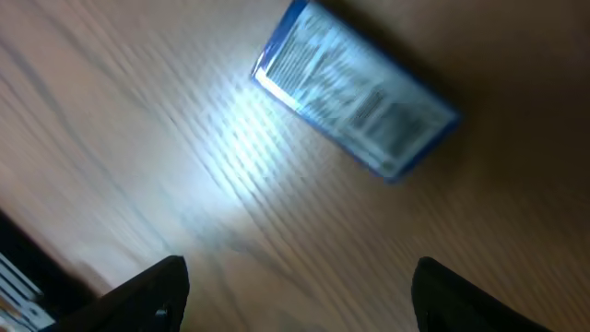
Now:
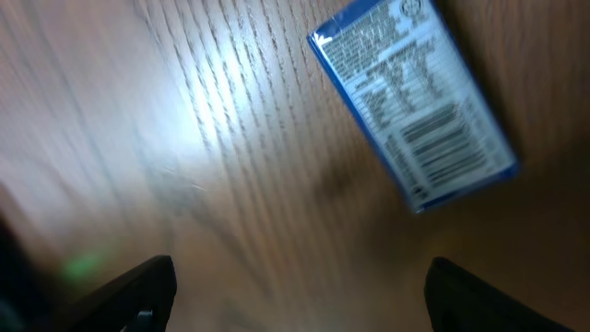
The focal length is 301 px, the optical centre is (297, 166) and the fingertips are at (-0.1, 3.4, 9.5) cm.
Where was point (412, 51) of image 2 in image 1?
[328, 58]
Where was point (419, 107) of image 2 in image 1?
[354, 98]
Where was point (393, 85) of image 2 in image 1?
[326, 88]
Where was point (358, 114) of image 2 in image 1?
[310, 120]
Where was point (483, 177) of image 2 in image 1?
[433, 135]
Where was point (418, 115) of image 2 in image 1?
[356, 104]
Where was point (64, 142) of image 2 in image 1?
[120, 218]
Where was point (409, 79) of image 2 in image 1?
[337, 79]
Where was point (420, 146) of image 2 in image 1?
[369, 127]
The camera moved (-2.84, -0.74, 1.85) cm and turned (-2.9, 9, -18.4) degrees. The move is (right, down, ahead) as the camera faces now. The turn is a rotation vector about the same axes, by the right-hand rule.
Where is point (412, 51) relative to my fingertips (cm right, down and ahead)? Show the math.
In image 1: (328, 58)
Lens distortion: small
Corrected for the turn = (328, 58) rotated by (2.9, -9, 18.4) degrees = (317, 50)
Disparity in x = 317 - 412 = -95 px
Pixels from centre = 317 - 297 = 20 px
Depth = (focal length * move right - pixels from centre * move ahead) / disparity = (301 * (-2.84) - 20 * 1.85) / (-95) = (-854.84 - 37) / (-95) = -891.84 / (-95) = 9.4 cm
Right of the camera = (x - centre x) * depth / focal length = (412 - 297) * 9.4 / 301 = 3.6 cm
Down from the camera = (y - centre y) * depth / focal length = (51 - 166) * 9.4 / 301 = -3.6 cm
Offset = (right, down, depth) - fingertips = (3.6, -3.6, 9.4) - (-0.1, 3.4, 9.5) = (3.7, -7.0, -0.1) cm
Between the fingers? no
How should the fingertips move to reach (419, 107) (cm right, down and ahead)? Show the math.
In image 1: (354, 98)
Lens distortion: small
Corrected for the turn = (354, 98) rotated by (2.9, -9, 18.4) degrees = (328, 98)
Disparity in x = 328 - 419 = -91 px
Pixels from centre = 328 - 297 = 31 px
Depth = (focal length * move right - pixels from centre * move ahead) / disparity = (301 * (-2.84) - 31 * 1.85) / (-91) = (-854.84 - 57.35) / (-91) = -912.19 / (-91) = 10.0 cm
Right of the camera = (x - centre x) * depth / focal length = (419 - 297) * 10.0 / 301 = 4.1 cm
Down from the camera = (y - centre y) * depth / focal length = (107 - 166) * 10.0 / 301 = -2.0 cm
Offset = (right, down, depth) - fingertips = (4.1, -2.0, 10.0) - (-0.1, 3.4, 9.5) = (4.2, -5.4, 0.5) cm
Between the fingers? no
